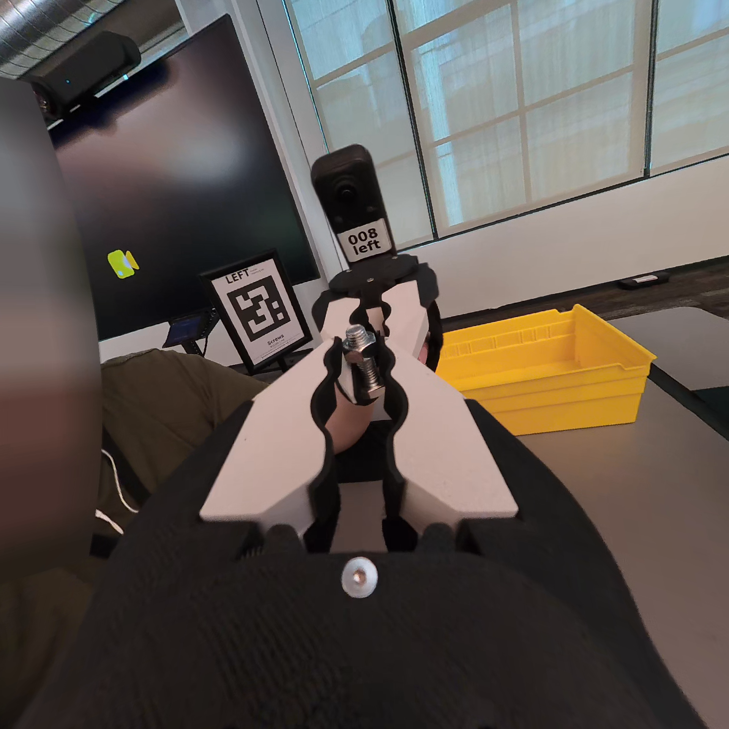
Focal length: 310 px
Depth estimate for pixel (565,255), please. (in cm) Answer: 252cm
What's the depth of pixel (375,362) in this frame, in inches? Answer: 6in
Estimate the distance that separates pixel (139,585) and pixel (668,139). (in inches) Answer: 135in
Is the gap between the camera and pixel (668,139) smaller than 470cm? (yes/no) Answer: yes
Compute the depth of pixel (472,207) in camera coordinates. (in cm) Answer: 256cm
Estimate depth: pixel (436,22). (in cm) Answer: 210cm
